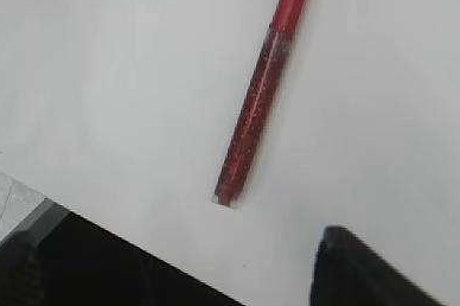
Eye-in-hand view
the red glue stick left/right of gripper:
Right.
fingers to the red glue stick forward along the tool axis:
18.5 centimetres.
